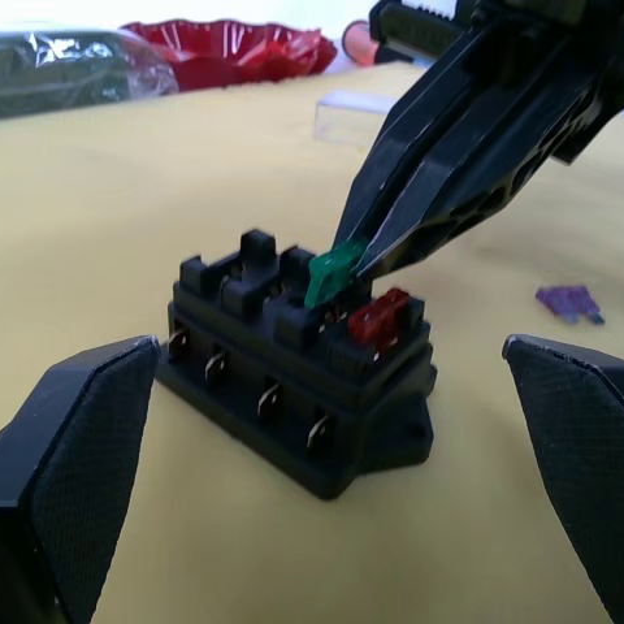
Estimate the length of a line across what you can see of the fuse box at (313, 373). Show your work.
True size: about 7.7 cm
Edges: (168, 311), (430, 424)
Apparent size = sqrt((430 - 168)^2 + (424 - 311)^2) = 285 px
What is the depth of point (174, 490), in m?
0.119
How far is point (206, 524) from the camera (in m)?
0.112
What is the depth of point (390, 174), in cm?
11.6
